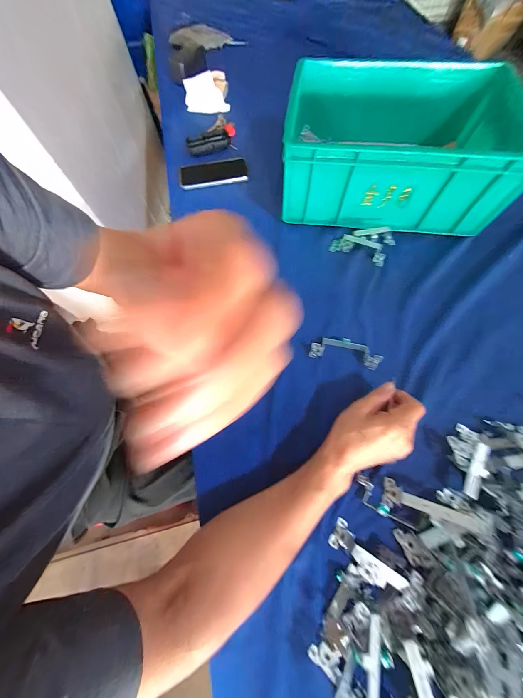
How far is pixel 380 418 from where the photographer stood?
0.914 feet

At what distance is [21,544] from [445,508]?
40.5cm

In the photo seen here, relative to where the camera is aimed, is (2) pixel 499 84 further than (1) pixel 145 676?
Yes

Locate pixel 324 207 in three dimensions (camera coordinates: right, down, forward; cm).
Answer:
(13.0, -29.1, 47.7)

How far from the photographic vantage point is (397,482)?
0.31 m

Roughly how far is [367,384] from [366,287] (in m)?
0.19

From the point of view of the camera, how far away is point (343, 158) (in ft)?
1.22

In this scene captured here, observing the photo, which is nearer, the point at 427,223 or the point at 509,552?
the point at 509,552

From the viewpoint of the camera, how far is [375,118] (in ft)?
1.87

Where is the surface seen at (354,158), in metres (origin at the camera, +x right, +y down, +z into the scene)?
(0.147, -0.303, 0.370)

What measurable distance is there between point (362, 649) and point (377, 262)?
1.761 ft

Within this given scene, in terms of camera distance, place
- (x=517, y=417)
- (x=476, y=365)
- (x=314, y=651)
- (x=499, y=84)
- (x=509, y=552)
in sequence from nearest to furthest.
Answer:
(x=314, y=651), (x=509, y=552), (x=517, y=417), (x=476, y=365), (x=499, y=84)

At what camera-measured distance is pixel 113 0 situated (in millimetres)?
1188

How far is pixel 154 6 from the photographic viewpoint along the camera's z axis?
1.02 meters

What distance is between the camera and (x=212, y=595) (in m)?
0.23

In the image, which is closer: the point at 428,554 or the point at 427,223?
the point at 428,554

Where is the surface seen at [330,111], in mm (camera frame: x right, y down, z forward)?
(167, -572, 560)

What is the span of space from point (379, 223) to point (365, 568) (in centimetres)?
55.7

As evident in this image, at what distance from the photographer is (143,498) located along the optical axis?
1.376 feet

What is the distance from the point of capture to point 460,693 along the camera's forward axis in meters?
0.21

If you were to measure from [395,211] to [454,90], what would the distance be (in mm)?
303

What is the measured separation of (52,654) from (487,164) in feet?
2.34

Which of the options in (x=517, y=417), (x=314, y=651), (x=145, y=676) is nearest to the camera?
(x=145, y=676)
